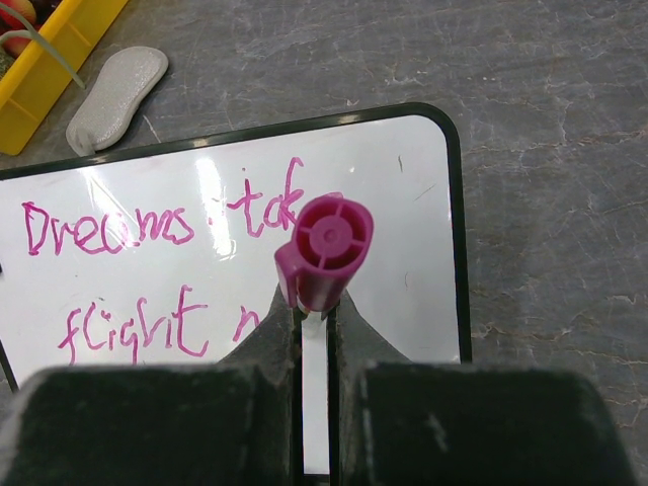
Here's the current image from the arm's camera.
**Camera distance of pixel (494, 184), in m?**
The depth is 0.314 meters.

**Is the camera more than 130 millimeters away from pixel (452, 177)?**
Yes.

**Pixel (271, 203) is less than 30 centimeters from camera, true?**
Yes.

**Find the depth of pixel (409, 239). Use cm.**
Pixel (409, 239) sits about 19.0 centimeters away.

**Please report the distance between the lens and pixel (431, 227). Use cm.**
Roughly 18.6 centimeters from the viewpoint.

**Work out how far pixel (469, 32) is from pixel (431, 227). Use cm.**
Somewhere around 29.4 centimeters.

